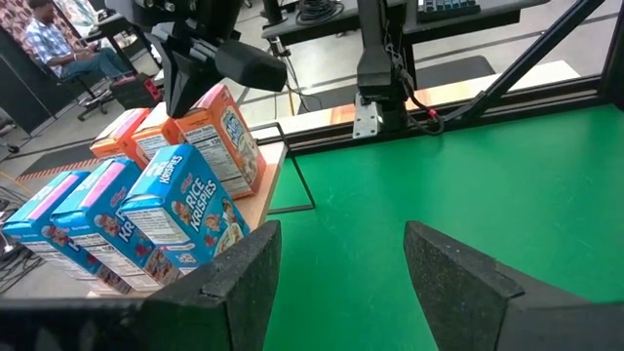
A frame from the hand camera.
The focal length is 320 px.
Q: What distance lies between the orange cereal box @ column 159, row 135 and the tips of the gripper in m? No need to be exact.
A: 0.30 m
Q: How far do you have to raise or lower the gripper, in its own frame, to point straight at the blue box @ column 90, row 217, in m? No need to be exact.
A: down: 0.06 m
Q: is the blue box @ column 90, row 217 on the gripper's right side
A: no
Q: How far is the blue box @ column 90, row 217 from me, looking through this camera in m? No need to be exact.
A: 0.26 m
